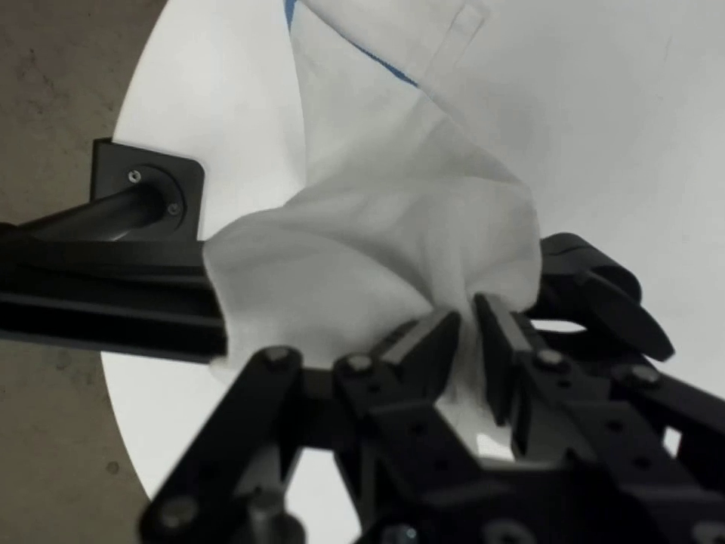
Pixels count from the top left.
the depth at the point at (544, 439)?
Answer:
Around 11.5 cm.
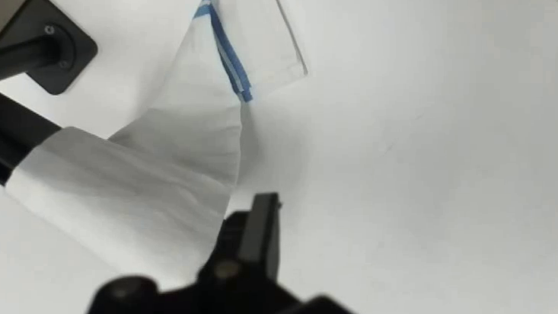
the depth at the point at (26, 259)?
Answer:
Around 70.8 cm.
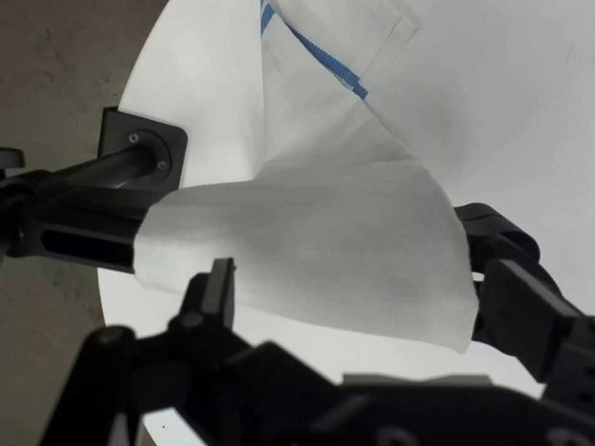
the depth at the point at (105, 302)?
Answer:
Around 50.9 cm.
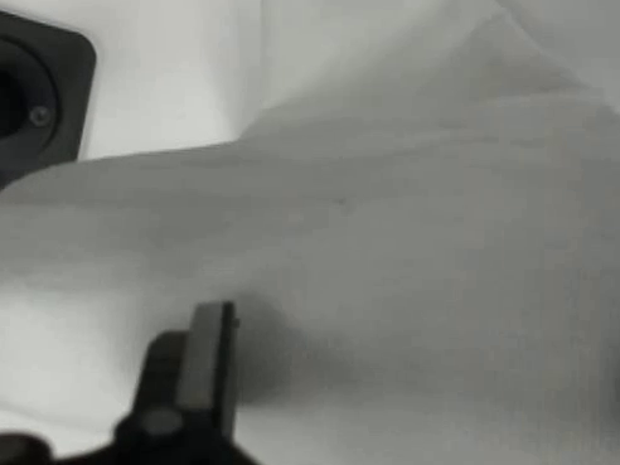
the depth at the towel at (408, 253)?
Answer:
Around 17.0 cm.
